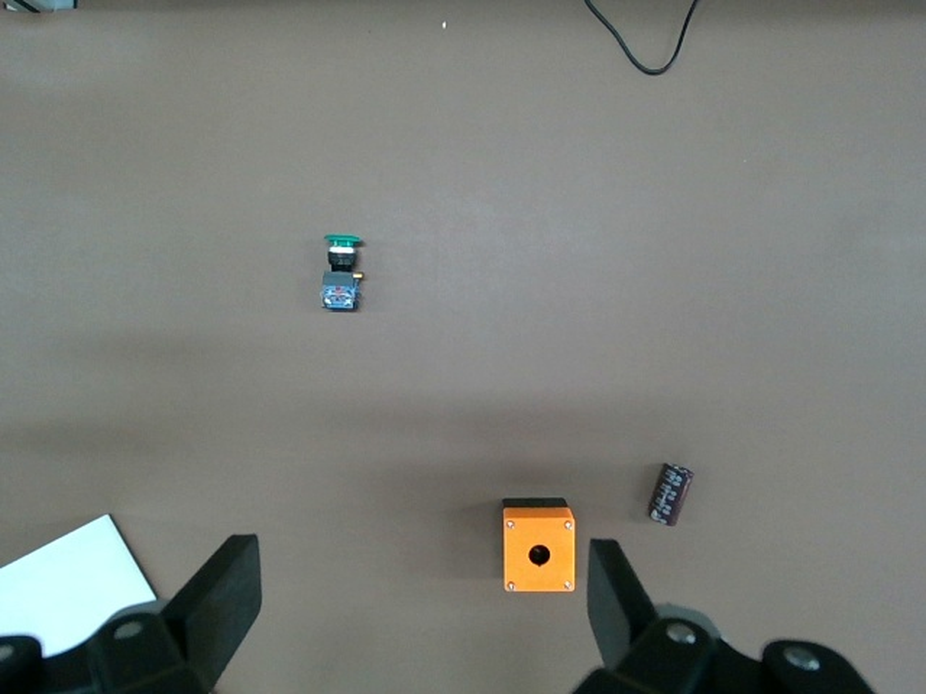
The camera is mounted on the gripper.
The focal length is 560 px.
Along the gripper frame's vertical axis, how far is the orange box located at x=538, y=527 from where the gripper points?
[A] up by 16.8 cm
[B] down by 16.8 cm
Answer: [B]
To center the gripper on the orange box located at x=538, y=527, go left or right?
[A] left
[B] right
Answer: [B]
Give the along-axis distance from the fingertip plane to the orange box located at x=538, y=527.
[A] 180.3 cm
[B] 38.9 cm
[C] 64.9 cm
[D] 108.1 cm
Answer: [B]
